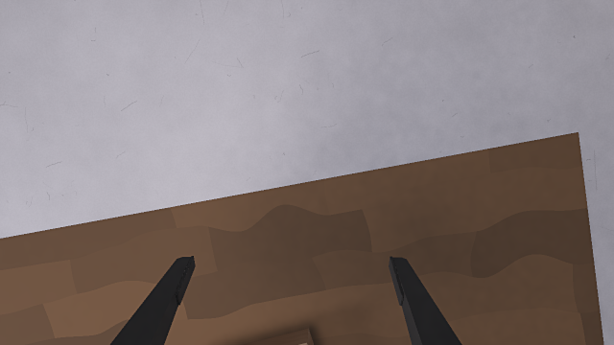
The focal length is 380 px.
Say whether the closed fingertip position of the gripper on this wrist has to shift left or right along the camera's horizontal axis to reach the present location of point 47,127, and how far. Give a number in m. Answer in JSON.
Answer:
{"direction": "left", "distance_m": 0.145}

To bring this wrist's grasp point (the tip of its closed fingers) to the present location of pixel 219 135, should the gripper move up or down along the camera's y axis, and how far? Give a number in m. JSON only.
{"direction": "up", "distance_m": 0.055}

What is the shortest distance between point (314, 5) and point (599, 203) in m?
0.187

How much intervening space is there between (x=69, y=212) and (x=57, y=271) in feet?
0.126

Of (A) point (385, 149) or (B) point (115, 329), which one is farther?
(B) point (115, 329)

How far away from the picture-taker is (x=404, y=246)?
21.3 centimetres

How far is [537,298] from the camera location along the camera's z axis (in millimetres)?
211

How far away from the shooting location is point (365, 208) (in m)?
0.212

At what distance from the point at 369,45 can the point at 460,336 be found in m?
0.172

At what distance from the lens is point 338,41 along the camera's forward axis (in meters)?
0.203

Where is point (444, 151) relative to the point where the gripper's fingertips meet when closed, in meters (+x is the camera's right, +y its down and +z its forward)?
(0.081, -0.046, 0.060)

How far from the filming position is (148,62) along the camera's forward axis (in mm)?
211

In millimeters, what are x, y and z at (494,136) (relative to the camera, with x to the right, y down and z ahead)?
(101, -19, 203)

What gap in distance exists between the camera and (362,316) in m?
0.220

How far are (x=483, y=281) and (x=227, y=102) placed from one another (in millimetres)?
175

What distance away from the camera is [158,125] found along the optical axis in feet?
0.706

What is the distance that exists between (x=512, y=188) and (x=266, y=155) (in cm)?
13.6

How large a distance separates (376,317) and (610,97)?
0.565ft

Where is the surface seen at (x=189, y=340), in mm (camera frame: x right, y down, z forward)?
(-71, 102, 229)

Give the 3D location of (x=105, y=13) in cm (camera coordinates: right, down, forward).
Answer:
(-11.2, -8.8, 21.0)

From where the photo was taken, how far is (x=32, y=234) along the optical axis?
0.748 feet

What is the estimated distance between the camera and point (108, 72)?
214 millimetres

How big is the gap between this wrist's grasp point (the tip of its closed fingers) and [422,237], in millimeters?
96
